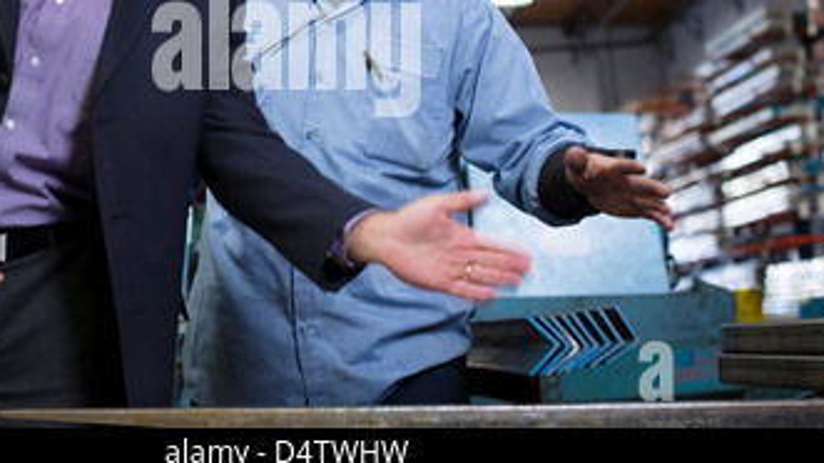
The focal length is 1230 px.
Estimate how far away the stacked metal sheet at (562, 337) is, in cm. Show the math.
Edges: (469, 353), (636, 334)
Real size: about 35.8 cm
Size in pixels = sqrt((636 - 469)^2 + (353 - 334)^2) = 168 px
Depth = focal length * real size / size in pixels = 1230 * 35.8 / 168 = 262.1 cm
